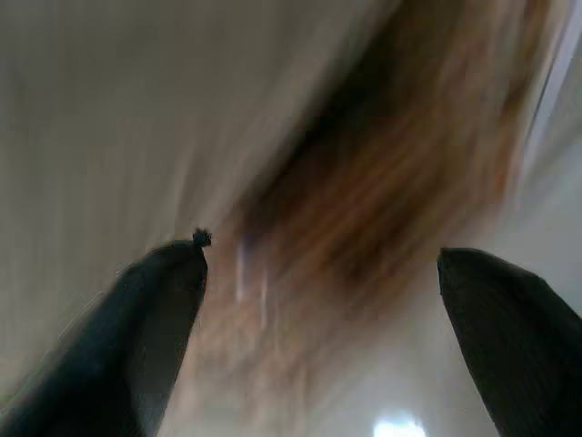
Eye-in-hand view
- camera depth of point (x=497, y=303) (cm): 7
- camera depth of point (x=480, y=305) (cm): 8
- camera depth of point (x=166, y=379) (cm): 8
- camera depth of point (x=489, y=410) (cm): 8
- camera depth of point (x=165, y=398) (cm): 8
- camera depth of point (x=526, y=299) (cm): 7
